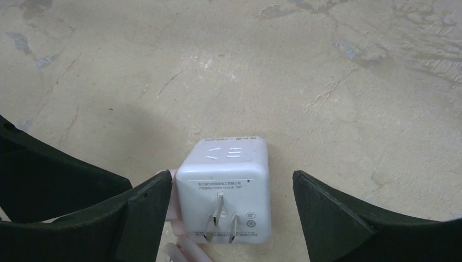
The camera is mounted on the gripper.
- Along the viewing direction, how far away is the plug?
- It's 137 mm away.
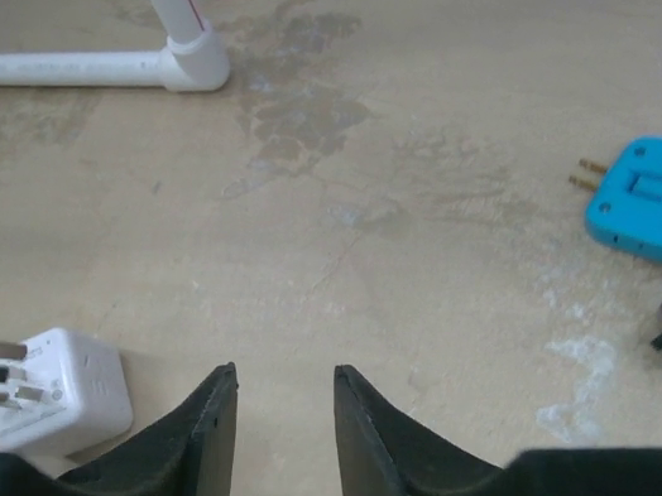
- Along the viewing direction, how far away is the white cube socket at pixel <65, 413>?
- It's 279 mm away.
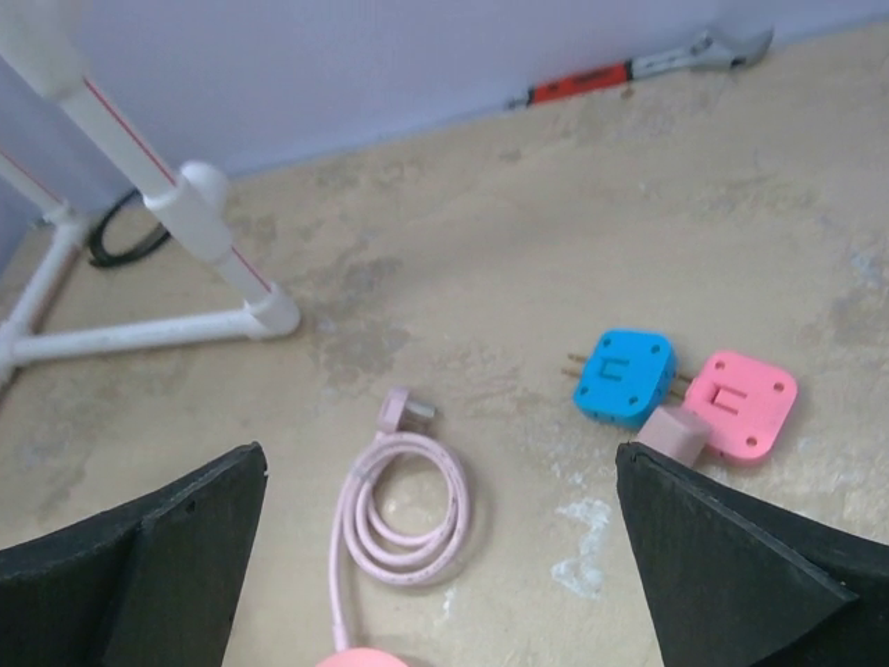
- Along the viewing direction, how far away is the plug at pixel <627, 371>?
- It's 394 mm away.
